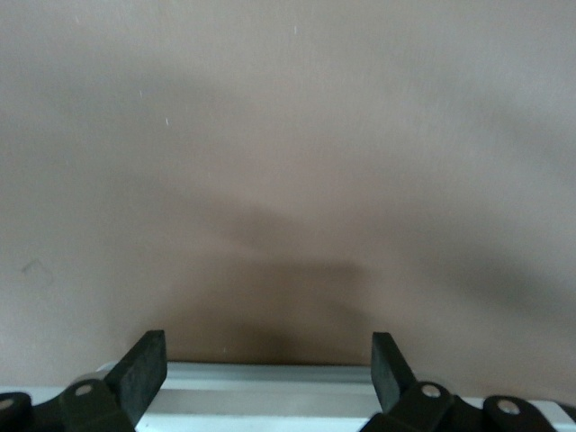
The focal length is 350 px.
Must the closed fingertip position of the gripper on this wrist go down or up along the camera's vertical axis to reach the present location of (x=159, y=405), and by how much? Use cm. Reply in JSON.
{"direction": "down", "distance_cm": 7.1}

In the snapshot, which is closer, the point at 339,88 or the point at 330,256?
the point at 339,88

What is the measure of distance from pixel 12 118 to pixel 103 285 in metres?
0.144

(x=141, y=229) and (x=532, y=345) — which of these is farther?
(x=532, y=345)

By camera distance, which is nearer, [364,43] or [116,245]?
[364,43]

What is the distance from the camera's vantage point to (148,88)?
24.4cm

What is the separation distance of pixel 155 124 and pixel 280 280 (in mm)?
155

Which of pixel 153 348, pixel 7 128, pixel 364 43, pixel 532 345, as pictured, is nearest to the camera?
pixel 153 348

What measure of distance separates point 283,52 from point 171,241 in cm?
16.6

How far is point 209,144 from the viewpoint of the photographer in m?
0.256

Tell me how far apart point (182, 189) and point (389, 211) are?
0.526ft

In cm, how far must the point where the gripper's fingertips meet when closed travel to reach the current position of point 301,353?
16.3

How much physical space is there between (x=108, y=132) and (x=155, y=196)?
5.6 cm

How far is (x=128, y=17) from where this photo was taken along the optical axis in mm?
230

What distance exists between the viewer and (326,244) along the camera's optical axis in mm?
280

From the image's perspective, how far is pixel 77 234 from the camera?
281 mm

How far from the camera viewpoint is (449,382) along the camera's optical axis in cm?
32.4

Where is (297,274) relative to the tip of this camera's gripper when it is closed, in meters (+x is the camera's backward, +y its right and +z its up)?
(-0.125, 0.016, 0.017)

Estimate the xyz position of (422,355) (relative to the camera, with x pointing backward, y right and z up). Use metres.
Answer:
(-0.314, 0.119, -0.123)

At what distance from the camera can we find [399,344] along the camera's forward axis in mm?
311

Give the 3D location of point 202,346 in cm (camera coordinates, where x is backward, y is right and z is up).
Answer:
(-31.4, -7.9, -11.5)

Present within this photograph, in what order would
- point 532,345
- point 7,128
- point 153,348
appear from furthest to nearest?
point 532,345 > point 7,128 > point 153,348

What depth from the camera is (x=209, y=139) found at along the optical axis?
255 millimetres

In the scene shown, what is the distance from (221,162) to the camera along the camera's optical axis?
0.854 feet

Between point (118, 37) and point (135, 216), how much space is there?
0.128m

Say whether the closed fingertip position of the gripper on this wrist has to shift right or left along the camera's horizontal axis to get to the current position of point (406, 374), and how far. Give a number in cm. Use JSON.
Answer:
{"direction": "right", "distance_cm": 4.9}

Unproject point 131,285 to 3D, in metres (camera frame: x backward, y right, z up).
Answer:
(-0.295, -0.135, -0.056)
